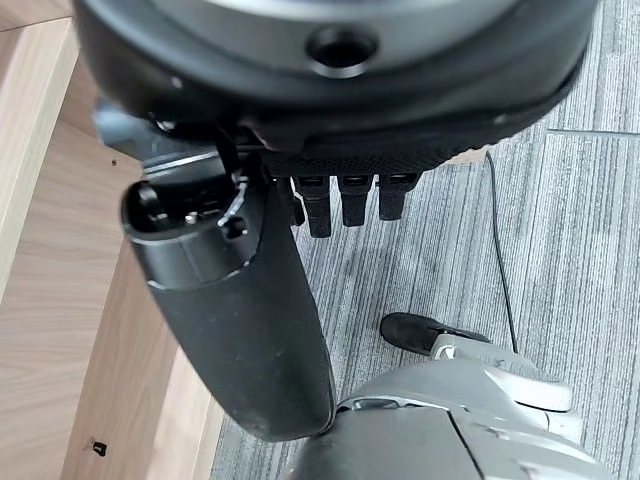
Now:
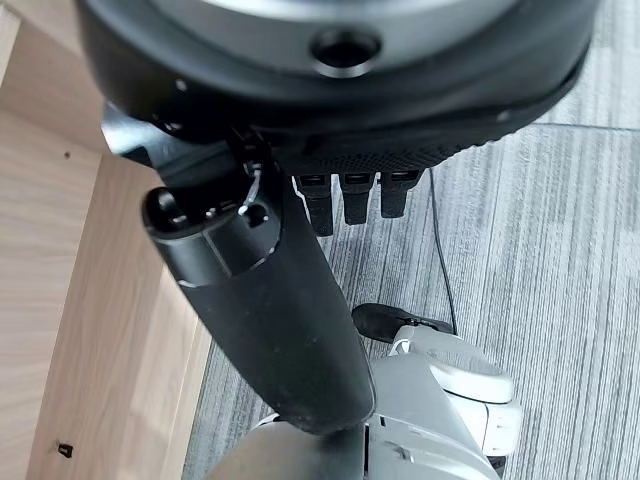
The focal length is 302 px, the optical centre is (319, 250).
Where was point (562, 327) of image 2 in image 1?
[608, 343]
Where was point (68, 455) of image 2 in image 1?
[102, 453]
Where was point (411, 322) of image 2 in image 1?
[445, 332]
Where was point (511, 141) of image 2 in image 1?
[552, 149]
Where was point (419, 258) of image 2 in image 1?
[452, 267]
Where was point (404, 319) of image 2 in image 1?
[437, 329]
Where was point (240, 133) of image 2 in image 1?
on the gripper
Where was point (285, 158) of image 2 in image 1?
on the gripper
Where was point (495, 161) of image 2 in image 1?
[535, 169]
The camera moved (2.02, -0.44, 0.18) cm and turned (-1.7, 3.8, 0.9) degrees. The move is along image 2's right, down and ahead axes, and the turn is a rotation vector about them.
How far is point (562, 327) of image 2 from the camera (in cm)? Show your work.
In image 1: (608, 343)
Lens distortion: small
Without the rotation = (608, 343) rotated by (1.7, -3.8, -0.9) degrees = (571, 324)
Parallax in x = 571 - 562 = 9 px, too small to triangulate
Estimated depth ≈ 51.3 cm
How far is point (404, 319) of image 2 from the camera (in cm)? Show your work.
In image 1: (437, 329)
Lens distortion: small
Without the rotation = (437, 329) rotated by (1.7, -3.8, -0.9) degrees = (415, 316)
Parallax in x = 415 - 404 = 11 px
Pixels from centre = 415 - 319 = 96 px
Depth = (focal length * move right - pixels from centre * move ahead) / parallax = (302 * 2.02 - 96 * 0.18) / 11 = (610.04 - 17.28) / 11 = 592.76 / 11 = 53.9 cm
